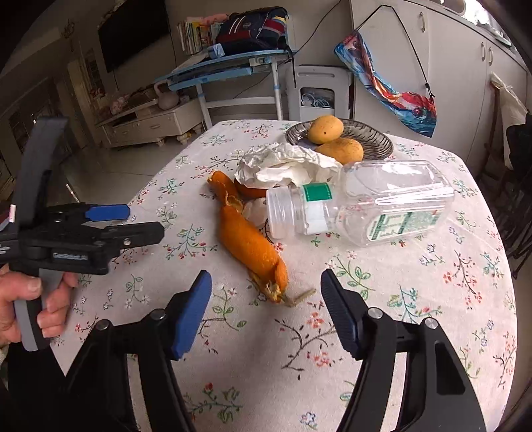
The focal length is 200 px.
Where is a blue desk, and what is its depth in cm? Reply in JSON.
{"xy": [232, 66], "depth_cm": 81.0}
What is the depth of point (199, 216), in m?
0.20
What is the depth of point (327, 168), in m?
0.15
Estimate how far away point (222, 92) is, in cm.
128.9
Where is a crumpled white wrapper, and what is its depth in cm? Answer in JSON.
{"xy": [285, 164], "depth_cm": 15.3}
